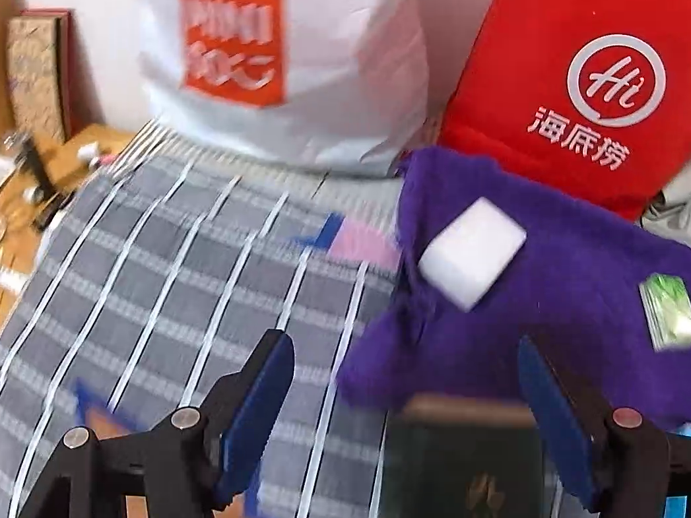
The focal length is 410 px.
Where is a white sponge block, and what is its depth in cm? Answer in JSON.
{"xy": [472, 251], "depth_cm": 28.3}
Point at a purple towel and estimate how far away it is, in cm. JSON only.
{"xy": [552, 296], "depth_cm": 32.6}
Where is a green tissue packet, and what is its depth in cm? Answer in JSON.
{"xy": [668, 311], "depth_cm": 32.5}
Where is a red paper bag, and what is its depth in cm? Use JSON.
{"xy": [604, 59], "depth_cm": 26.5}
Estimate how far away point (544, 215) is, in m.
0.362
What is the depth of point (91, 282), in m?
0.219
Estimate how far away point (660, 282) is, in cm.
34.3
